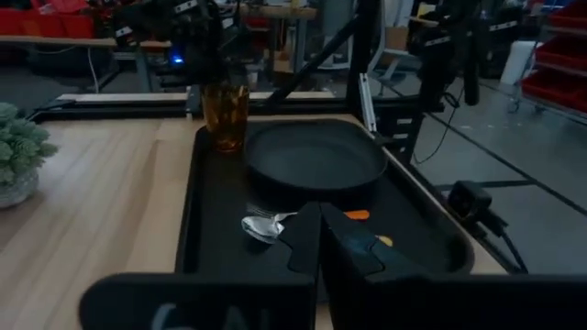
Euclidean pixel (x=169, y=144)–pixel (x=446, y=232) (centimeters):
51
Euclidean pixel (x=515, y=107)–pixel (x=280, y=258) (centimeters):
427
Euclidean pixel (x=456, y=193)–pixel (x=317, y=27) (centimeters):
234
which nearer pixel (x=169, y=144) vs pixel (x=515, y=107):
pixel (x=169, y=144)
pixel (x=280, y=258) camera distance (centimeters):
7
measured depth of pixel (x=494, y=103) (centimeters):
352
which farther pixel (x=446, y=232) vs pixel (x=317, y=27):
pixel (x=317, y=27)
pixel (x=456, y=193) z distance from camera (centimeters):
43
